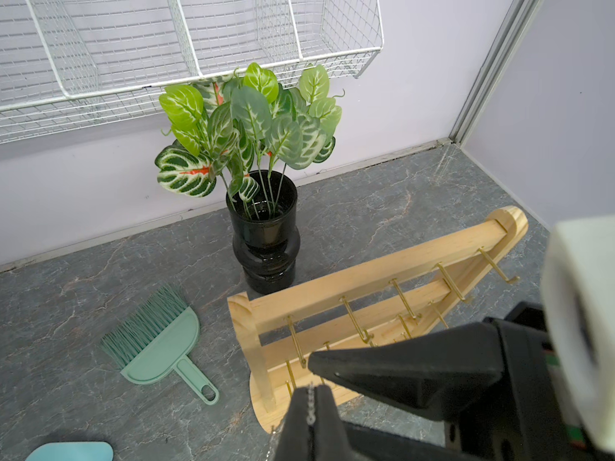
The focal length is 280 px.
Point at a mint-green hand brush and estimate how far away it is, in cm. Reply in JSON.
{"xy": [150, 342], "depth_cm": 42.4}
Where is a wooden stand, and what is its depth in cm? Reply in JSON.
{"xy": [460, 255], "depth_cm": 21.5}
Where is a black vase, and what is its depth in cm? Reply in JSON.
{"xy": [266, 240], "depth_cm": 36.7}
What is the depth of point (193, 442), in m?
0.36
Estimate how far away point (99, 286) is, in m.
0.48
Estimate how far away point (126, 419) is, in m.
0.37
